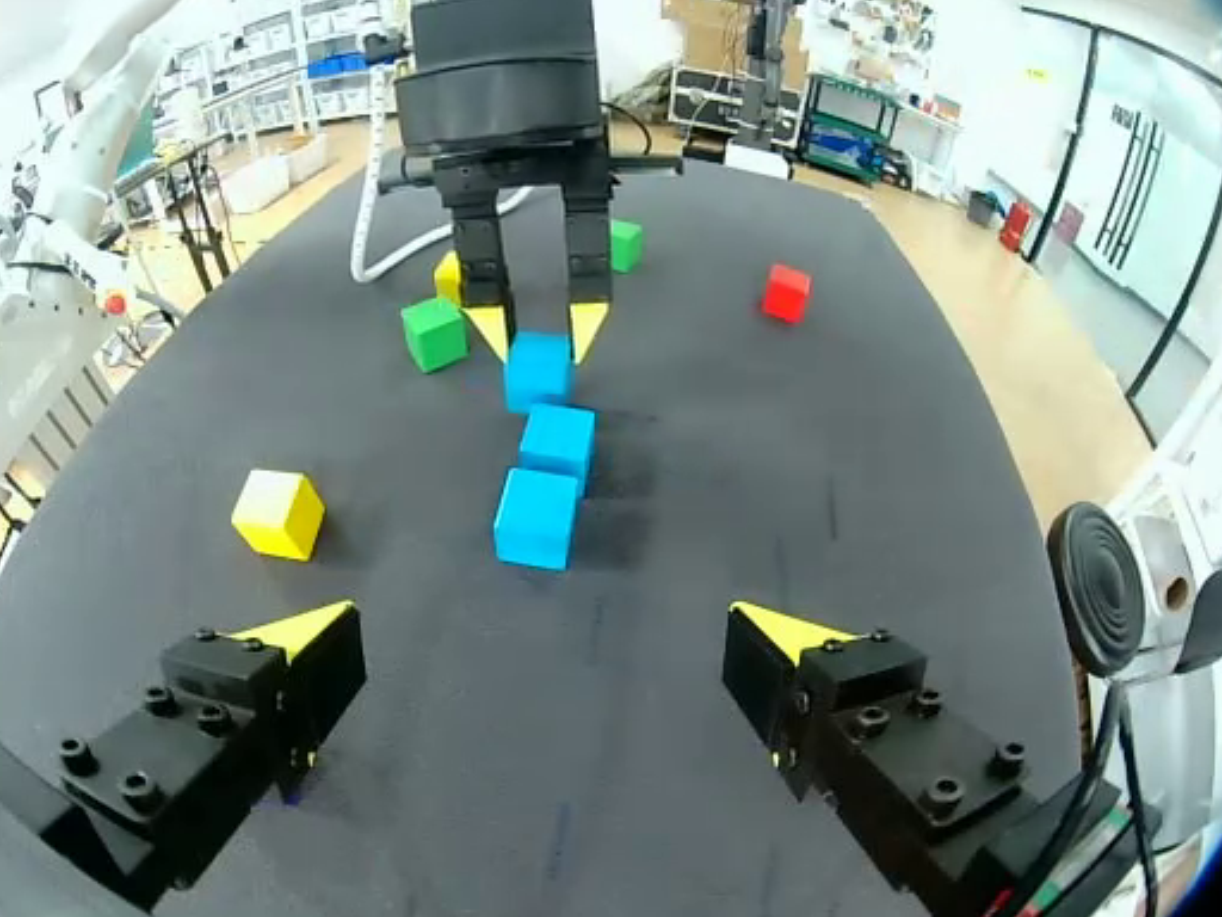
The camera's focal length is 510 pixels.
Camera distance of the yellow cube at (278, 512)? I need it in cm. A rough figure will do. Answer in a sentence. Answer: Seen from the camera, the yellow cube at (278, 512) lies at a depth of 19 centimetres.
Tell me how far into the scene the green cube at (433, 321) sits, measured from the camera. I need it in cm. A rough figure will do. Answer in a sentence. Answer: The picture puts the green cube at (433, 321) at a depth of 28 centimetres.
How much is the width of the light blue cube at (538, 509)? I need it in cm. A rough figure will do. Answer in a sentence. Answer: The physical width of the light blue cube at (538, 509) comes out to 3 centimetres.
How far does the red cube at (788, 290) lie from the point of view of this shot? I need it in cm. A rough figure will do. Answer in a sentence. Answer: Looking through the camera, the red cube at (788, 290) is about 33 centimetres away.
